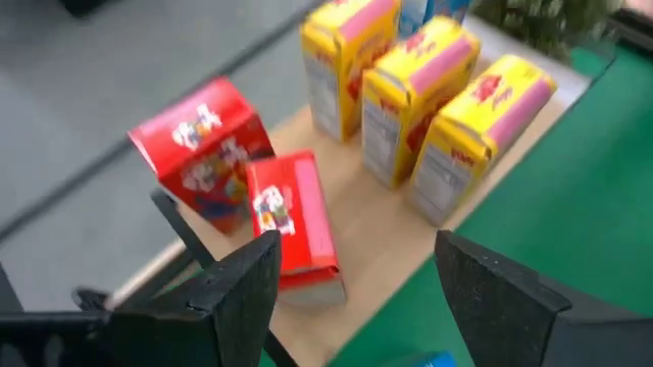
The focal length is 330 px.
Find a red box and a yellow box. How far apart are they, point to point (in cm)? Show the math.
Red box: at (198, 142), depth ≈ 19.7 cm
Yellow box: at (480, 123), depth ≈ 18.3 cm
Gap across the image ≈ 16.2 cm
Depth gap = 19.7 - 18.3 = 1.4 cm
Distance = √(gap across the image² + depth gap²) = √(16.2² + 1.4²) = 16.3 cm
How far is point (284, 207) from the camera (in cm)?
17.4
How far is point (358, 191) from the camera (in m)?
0.309
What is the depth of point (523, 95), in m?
0.190
